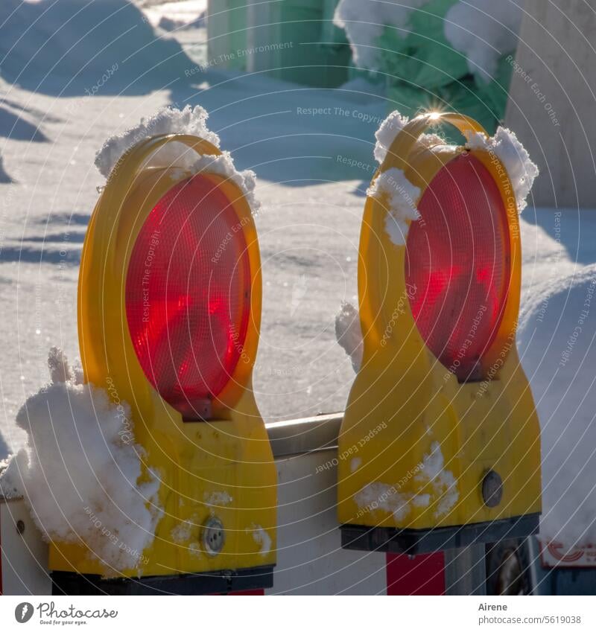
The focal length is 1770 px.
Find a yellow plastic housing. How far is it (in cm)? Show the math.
Pixel: (168, 441)
Edge pixels: (127, 152), (210, 569)
Size in the image = √((210 − 127)² + (569 − 152)²) = 425 px
True size ≈ 30.6 cm
Distance from the camera = focal length × true size ÷ size in the image = 1770 × 30.6 ÷ 425 = 127.4 cm
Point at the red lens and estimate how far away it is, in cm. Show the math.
Pixel: (188, 293)
Edge pixels: (186, 416), (193, 177)
Size in the image = √((193 − 186)² + (416 − 177)²) = 239 px
True size ≈ 17.6 cm
Distance from the camera = focal length × true size ÷ size in the image = 1770 × 17.6 ÷ 239 = 130.3 cm
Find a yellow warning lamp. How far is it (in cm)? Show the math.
Pixel: (180, 369)
Edge pixels: (158, 138), (203, 589)
Size in the image = √((203 − 158)² + (589 − 138)²) = 453 px
True size ≈ 33.0 cm
Distance from the camera = focal length × true size ÷ size in the image = 1770 × 33.0 ÷ 453 = 128.9 cm
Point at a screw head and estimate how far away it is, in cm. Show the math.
Pixel: (492, 488)
Edge pixels: (492, 470), (492, 506)
Size in the image = 506 − 470 = 36 px
True size ≈ 3.0 cm
Distance from the camera = focal length × true size ÷ size in the image = 1770 × 3.0 ÷ 36 = 147.5 cm
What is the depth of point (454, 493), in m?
1.439
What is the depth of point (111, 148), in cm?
126.7
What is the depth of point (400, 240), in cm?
138.9
